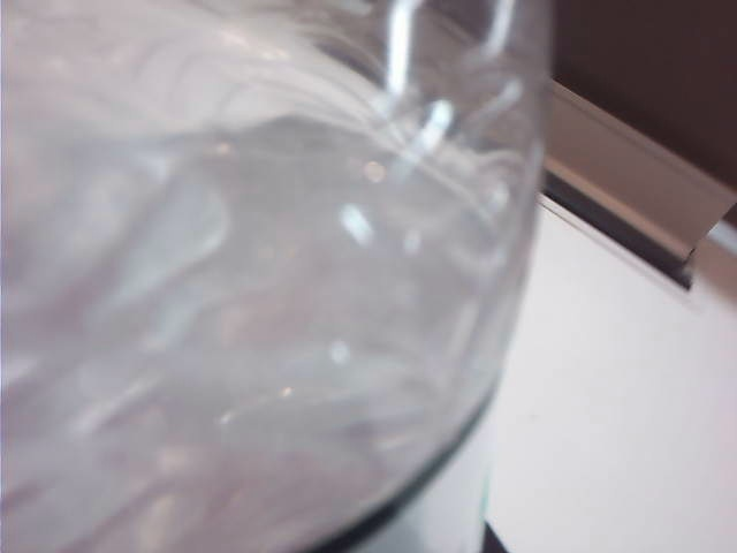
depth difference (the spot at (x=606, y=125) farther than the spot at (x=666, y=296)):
3.0 inches
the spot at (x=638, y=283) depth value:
14.6 inches
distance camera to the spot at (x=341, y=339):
9.0 inches
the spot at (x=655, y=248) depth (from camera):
16.8 inches
